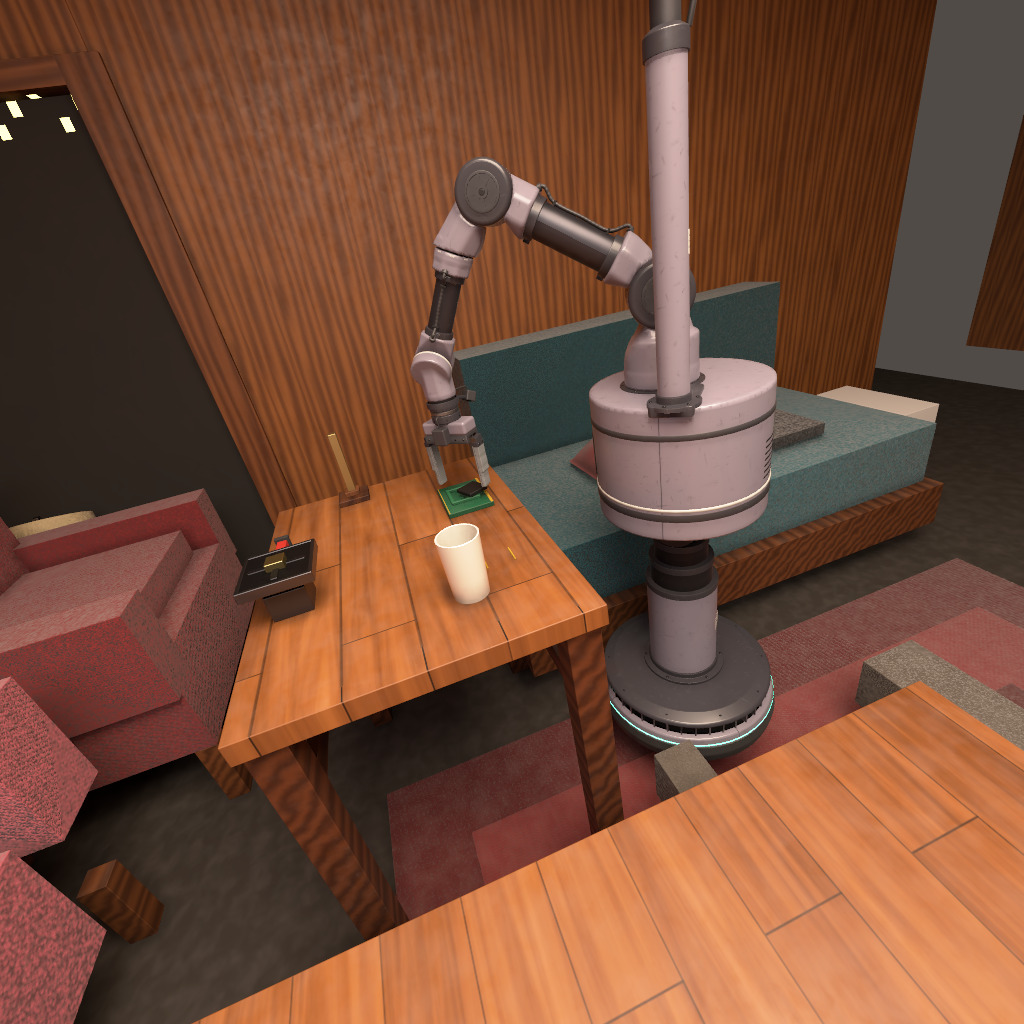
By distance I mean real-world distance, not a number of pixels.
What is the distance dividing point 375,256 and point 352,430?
0.698 m

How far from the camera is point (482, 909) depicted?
0.697 meters

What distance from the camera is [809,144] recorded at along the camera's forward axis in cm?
224.8

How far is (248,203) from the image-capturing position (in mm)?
1712

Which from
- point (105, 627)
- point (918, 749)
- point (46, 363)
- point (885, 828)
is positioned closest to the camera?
point (885, 828)

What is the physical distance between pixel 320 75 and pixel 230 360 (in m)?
1.012

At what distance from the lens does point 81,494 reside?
1929mm

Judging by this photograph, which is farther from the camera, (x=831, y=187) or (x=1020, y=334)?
(x=1020, y=334)

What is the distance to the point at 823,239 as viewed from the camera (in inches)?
97.12

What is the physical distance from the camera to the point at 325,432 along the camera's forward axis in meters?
2.100

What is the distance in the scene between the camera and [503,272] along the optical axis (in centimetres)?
206.2

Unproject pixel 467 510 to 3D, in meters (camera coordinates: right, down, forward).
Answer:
(-0.098, -0.003, 1.077)

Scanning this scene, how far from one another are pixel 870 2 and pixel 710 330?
1.556 meters

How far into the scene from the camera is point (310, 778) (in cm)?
71.7

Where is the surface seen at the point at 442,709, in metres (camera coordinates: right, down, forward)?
(-0.228, 0.649, 1.604)

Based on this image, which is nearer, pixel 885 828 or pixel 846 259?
pixel 885 828

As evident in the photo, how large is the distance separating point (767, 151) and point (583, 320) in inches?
45.73

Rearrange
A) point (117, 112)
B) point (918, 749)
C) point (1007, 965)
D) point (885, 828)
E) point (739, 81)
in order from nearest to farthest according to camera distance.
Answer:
point (1007, 965), point (885, 828), point (918, 749), point (117, 112), point (739, 81)

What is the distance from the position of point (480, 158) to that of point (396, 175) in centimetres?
129.0

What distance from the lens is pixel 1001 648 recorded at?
4.632ft

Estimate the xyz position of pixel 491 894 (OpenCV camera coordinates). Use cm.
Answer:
(-3.0, 55.8, 71.2)

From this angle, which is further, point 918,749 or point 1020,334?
point 1020,334

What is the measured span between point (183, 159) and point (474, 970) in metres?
2.269
